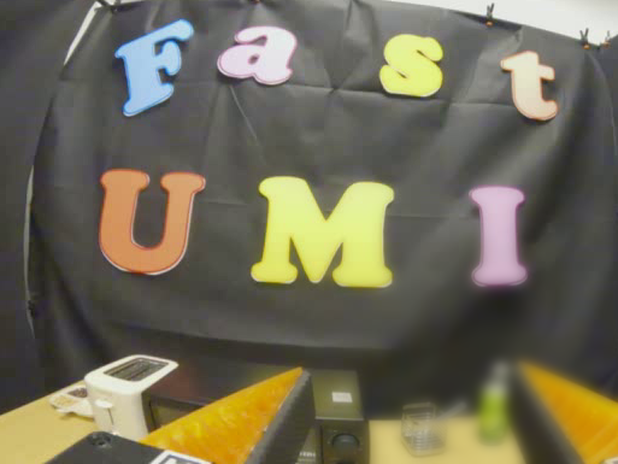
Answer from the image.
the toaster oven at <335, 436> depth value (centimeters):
46.9
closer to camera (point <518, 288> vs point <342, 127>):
point <518, 288>
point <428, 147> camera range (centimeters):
106.8
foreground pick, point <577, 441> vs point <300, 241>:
point <577, 441>
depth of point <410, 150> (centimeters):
106.9
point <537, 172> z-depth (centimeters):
98.7
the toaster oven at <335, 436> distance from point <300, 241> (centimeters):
62.4
